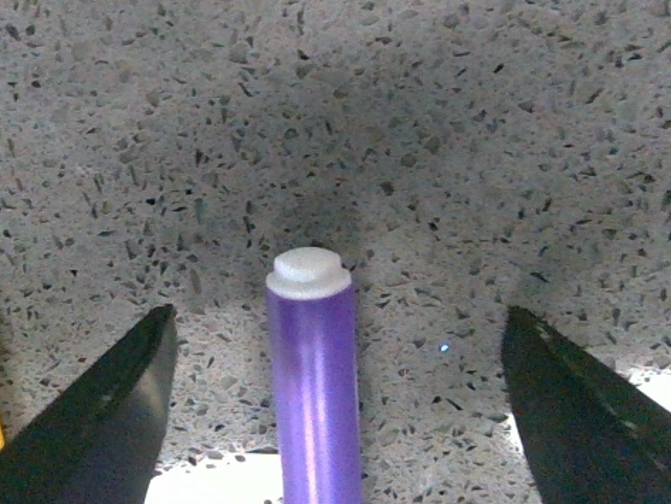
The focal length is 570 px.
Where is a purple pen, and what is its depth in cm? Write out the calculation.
Location: (312, 406)
Endpoints: (274, 398), (358, 392)
Apparent span = sqrt((358 - 274)**2 + (398 - 392)**2) = 84 px
Real span ~ 1.5 cm
Depth = focal length * real span / apparent span = 570 * 1.5 / 84 = 10.2 cm
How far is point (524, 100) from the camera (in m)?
0.095
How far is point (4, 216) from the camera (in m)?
0.112
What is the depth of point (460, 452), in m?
0.108
